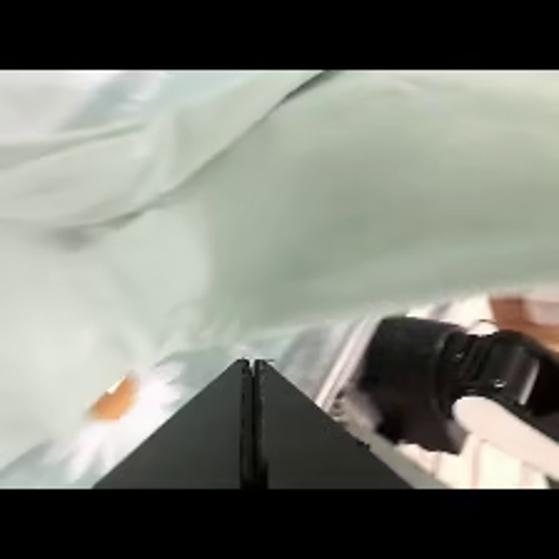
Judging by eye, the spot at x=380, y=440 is 20 inches from the camera.
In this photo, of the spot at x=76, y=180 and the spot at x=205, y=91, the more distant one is the spot at x=205, y=91.
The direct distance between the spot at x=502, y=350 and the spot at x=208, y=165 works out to 11 inches.
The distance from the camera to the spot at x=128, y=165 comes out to 14 inches.
